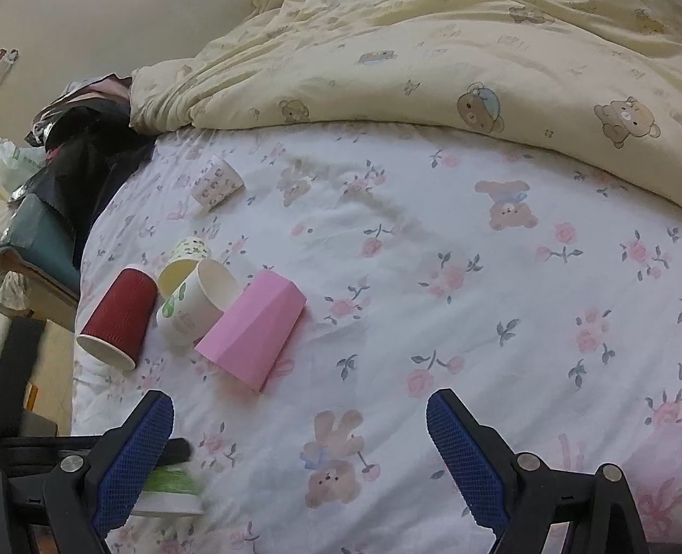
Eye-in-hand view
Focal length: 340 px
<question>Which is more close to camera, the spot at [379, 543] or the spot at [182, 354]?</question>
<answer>The spot at [379, 543] is in front.</answer>
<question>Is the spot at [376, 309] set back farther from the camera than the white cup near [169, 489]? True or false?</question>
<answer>true</answer>
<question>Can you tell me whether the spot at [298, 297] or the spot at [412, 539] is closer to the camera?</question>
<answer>The spot at [412, 539].</answer>
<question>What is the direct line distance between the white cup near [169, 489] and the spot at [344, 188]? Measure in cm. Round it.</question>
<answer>34 cm</answer>
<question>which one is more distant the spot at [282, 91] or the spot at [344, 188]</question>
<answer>The spot at [282, 91] lies farther out.</answer>
